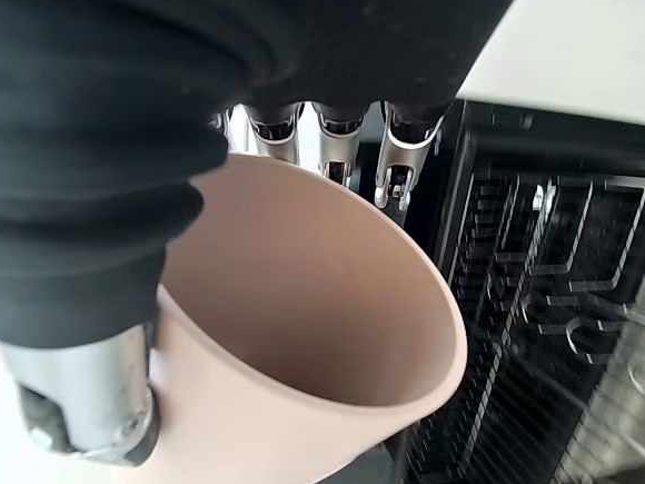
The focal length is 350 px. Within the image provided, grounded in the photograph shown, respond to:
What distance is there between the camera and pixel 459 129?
0.977 feet

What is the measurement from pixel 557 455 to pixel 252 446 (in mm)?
555

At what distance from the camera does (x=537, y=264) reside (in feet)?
1.275

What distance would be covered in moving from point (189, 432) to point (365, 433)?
0.139ft

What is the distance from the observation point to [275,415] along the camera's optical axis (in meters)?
0.071

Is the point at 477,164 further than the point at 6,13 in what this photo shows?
Yes

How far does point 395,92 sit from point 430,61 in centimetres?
1.1

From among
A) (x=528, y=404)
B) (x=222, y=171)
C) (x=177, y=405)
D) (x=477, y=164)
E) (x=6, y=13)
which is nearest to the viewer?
(x=6, y=13)

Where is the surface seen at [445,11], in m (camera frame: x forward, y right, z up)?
(0.062, 0.020, 0.038)

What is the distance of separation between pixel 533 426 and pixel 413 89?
0.526m

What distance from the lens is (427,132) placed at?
132 millimetres

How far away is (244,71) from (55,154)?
29 millimetres

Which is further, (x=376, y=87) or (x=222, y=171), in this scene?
(x=222, y=171)

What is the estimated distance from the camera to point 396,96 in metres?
0.088

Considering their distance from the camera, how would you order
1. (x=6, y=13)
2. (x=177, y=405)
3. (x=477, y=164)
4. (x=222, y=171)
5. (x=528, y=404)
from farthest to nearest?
(x=528, y=404) > (x=477, y=164) > (x=222, y=171) > (x=177, y=405) > (x=6, y=13)

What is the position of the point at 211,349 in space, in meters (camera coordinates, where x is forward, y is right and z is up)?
(0.067, -0.022, -0.021)

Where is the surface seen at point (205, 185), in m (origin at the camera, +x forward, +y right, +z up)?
(0.118, -0.040, 0.019)

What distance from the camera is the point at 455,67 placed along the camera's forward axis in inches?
3.17

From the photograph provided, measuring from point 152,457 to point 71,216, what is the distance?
0.277 feet

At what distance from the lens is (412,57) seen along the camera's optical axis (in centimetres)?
7.3

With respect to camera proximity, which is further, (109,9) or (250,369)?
(250,369)

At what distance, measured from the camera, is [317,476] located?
0.092m

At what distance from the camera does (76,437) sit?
64 millimetres
